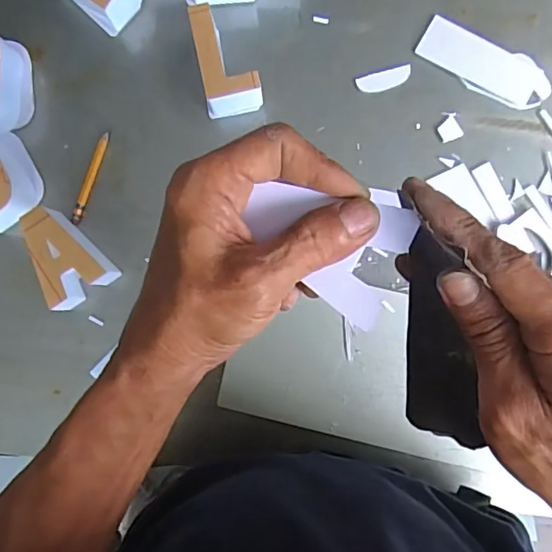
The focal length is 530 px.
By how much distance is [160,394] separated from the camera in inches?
9.58

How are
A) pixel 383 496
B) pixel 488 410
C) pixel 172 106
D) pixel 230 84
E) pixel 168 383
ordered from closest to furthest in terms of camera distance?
pixel 488 410
pixel 168 383
pixel 383 496
pixel 230 84
pixel 172 106

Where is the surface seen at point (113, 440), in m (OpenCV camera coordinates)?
(-0.076, 0.077, 0.248)

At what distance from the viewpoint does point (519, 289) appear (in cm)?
20.8

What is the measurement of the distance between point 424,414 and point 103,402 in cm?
16.8

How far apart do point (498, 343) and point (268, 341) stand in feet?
0.947

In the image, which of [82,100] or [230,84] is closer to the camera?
[230,84]

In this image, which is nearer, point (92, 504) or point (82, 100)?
point (92, 504)

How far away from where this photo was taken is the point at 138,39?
509 millimetres

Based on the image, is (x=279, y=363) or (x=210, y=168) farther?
(x=279, y=363)

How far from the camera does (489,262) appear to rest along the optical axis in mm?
214

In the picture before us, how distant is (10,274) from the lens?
1.661 feet

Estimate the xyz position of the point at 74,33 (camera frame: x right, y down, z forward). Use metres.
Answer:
(-0.192, -0.231, 0.506)

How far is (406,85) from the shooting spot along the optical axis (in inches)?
19.19

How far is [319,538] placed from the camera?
0.914 ft

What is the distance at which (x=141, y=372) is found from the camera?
0.770ft

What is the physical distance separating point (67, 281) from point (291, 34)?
0.994 feet

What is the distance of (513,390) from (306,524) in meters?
0.141

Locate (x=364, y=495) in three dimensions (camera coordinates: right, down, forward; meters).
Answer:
(0.053, 0.132, 0.322)

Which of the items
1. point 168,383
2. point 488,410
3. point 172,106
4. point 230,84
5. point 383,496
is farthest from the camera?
point 172,106

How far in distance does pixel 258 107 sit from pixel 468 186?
20.3 centimetres

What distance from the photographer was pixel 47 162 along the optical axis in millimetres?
504

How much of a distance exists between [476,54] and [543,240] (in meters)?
0.178
